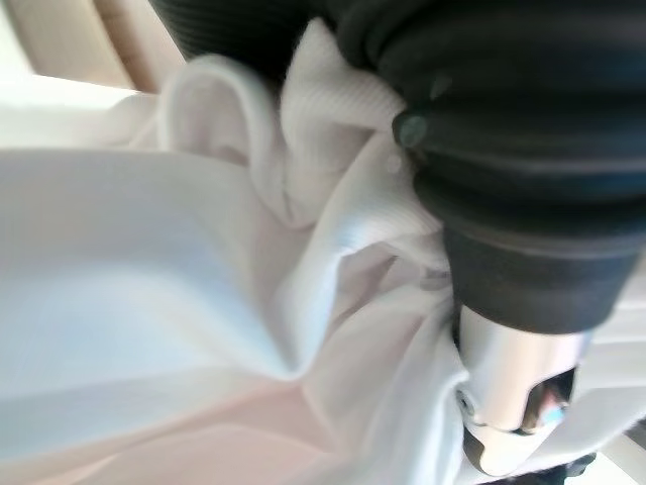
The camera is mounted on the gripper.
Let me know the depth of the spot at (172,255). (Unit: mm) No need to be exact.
83 mm.

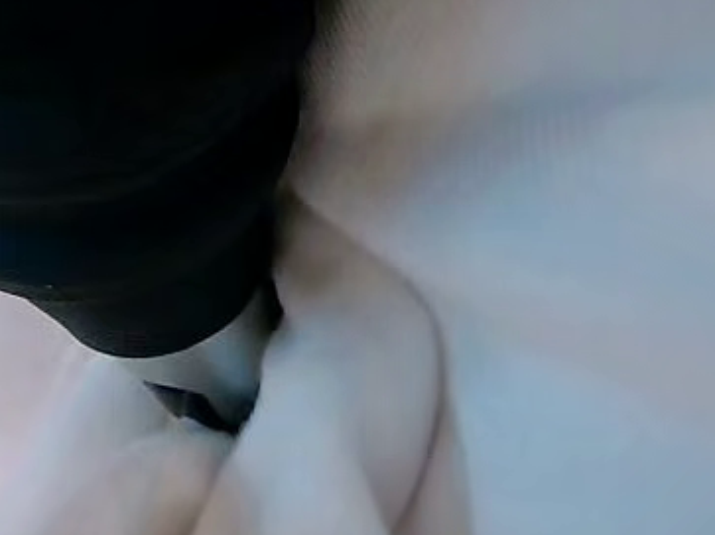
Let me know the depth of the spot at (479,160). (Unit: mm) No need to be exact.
69 mm.

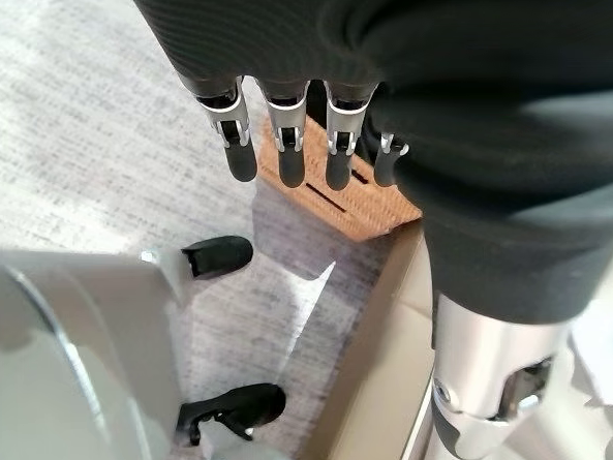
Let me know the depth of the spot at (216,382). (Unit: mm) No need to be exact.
544 mm.

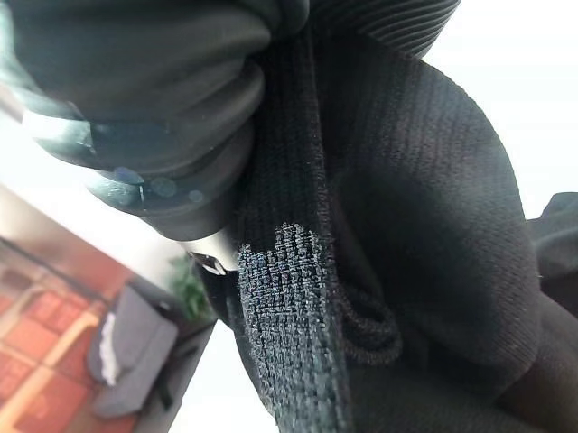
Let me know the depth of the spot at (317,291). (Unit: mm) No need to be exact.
61 mm.

